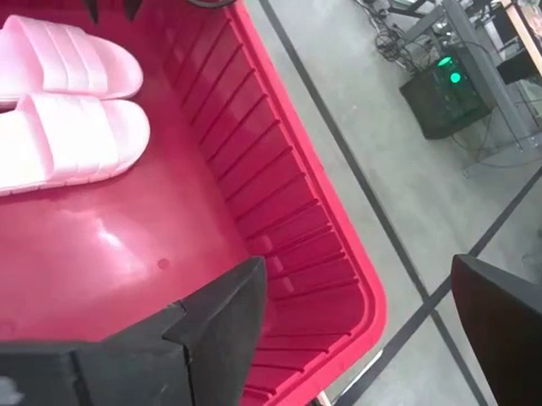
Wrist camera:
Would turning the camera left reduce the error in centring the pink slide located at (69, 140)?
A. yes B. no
A
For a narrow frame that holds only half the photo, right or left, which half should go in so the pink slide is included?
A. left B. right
A
